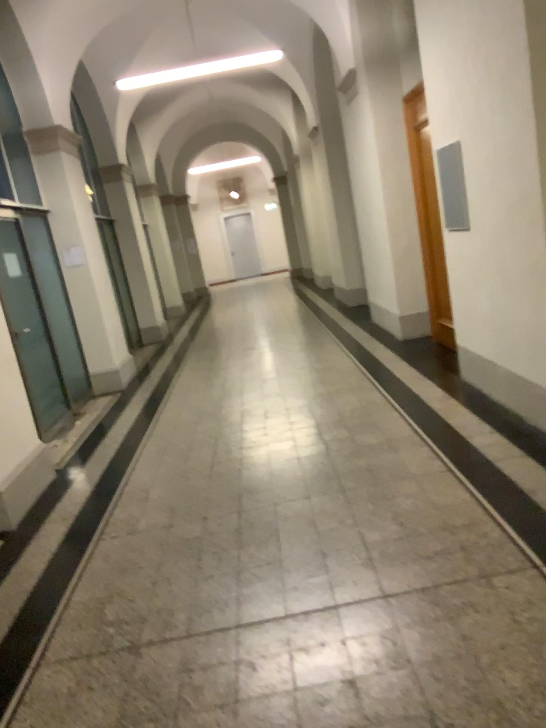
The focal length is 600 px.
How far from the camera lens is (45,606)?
2.78 metres

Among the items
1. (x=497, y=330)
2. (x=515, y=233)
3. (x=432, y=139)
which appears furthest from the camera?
(x=432, y=139)

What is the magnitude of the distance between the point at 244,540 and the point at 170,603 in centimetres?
53

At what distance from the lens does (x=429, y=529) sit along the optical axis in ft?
9.14

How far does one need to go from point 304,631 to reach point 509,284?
242 centimetres

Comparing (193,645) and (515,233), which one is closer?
(193,645)

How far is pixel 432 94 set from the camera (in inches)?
173

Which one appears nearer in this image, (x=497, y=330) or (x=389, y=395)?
(x=497, y=330)

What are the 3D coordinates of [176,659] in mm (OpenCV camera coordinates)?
(-358, 1140, 2234)

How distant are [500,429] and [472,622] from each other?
72.7 inches

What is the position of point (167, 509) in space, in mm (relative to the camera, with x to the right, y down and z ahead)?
(-622, 917, 3566)

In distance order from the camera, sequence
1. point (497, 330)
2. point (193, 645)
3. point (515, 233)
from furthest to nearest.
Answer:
point (497, 330) → point (515, 233) → point (193, 645)

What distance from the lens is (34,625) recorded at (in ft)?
8.68

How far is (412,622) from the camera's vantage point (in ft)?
7.17

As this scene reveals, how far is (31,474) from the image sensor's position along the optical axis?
4.14 m

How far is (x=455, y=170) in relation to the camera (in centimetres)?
420

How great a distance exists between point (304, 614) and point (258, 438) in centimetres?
217

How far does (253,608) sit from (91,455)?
270cm

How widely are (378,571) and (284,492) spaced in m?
1.03

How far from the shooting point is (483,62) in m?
3.44

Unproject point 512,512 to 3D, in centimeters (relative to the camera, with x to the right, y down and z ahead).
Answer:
(112, 73, 279)

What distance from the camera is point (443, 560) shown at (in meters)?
2.53

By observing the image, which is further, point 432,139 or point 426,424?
point 432,139
